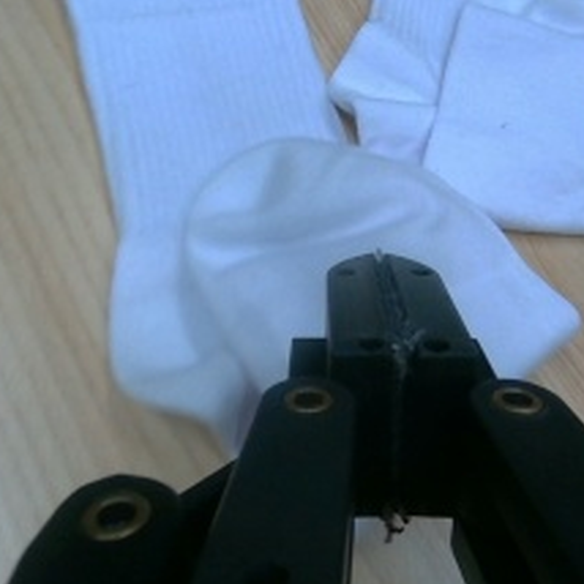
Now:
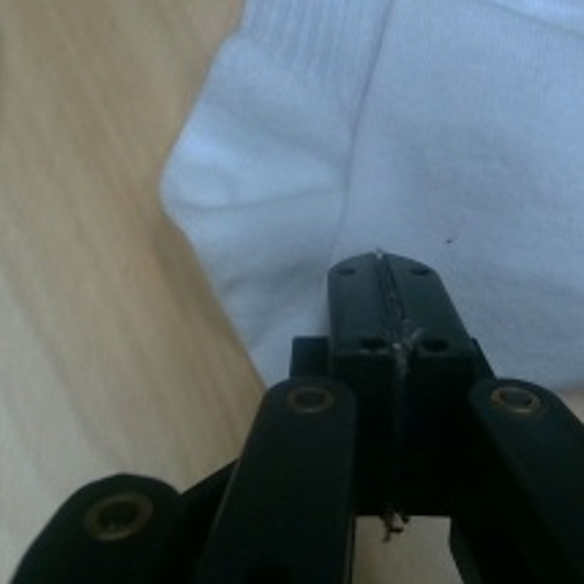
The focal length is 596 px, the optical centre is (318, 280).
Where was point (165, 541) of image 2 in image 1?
on the gripper
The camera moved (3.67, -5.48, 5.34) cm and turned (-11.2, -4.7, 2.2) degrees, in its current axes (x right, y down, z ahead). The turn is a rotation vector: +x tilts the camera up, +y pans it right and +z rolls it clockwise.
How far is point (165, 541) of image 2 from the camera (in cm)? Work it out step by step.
Match in image 1: it moves with the camera, so can't triangulate
Estimated depth ≈ 5.5 cm
